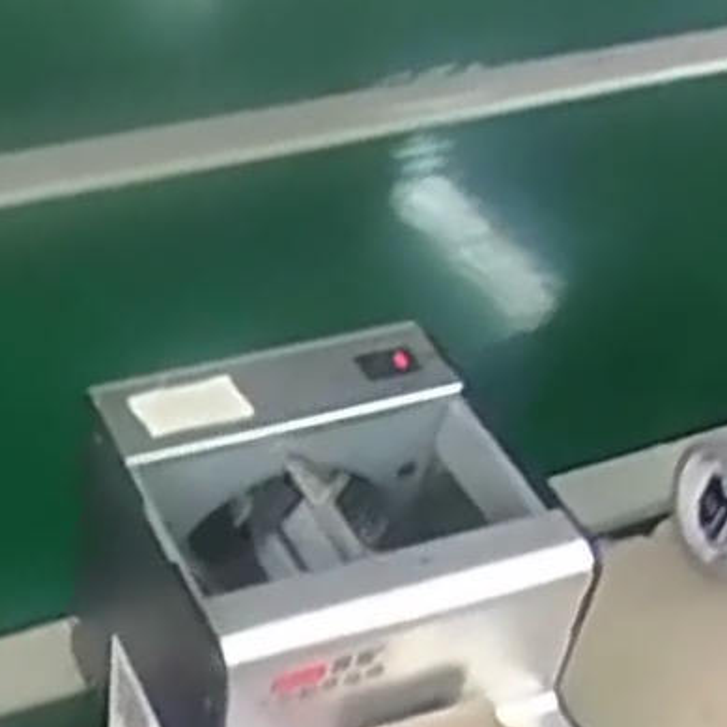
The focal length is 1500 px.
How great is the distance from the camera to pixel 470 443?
49.0 centimetres

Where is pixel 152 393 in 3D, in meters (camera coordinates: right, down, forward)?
(-0.067, 0.010, 0.472)

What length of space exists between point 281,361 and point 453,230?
79.7 centimetres

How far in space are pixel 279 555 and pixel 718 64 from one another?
0.648 metres

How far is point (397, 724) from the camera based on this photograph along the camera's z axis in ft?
1.438

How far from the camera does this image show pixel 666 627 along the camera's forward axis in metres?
0.629

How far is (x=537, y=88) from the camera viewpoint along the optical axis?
989 millimetres

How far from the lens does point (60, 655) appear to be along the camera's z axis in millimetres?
561

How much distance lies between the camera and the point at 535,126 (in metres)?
1.044

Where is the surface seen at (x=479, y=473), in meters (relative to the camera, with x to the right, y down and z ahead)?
(0.037, 0.036, 0.486)

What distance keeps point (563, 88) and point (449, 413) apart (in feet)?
1.761

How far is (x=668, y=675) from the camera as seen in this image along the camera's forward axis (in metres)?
0.609

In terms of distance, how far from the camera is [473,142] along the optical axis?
3.536ft

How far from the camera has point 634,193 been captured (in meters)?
1.214

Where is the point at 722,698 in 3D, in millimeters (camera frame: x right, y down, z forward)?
(143, 134, 607)
